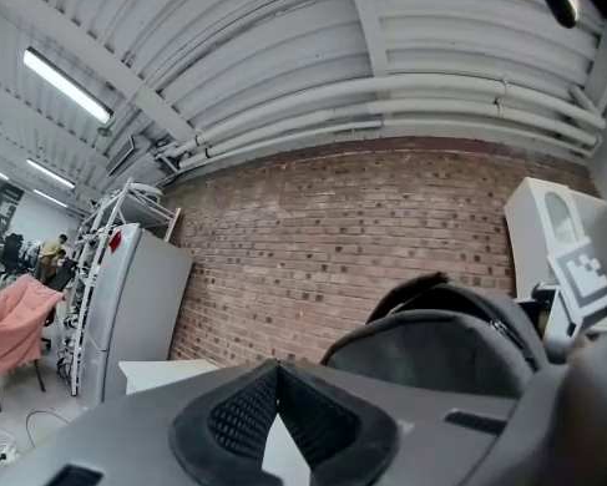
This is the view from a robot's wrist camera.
**Question:** What distance is the spot at pixel column 350, row 319 from the camera at?
**Answer:** ~915 mm.

**Question:** Work out how far the spot at pixel column 173, row 352 is from the camera's viewpoint.
**Answer:** ~1156 mm.

**Question:** Tell me the distance from the camera to the spot at pixel column 109, row 284.
**Answer:** ~817 mm.

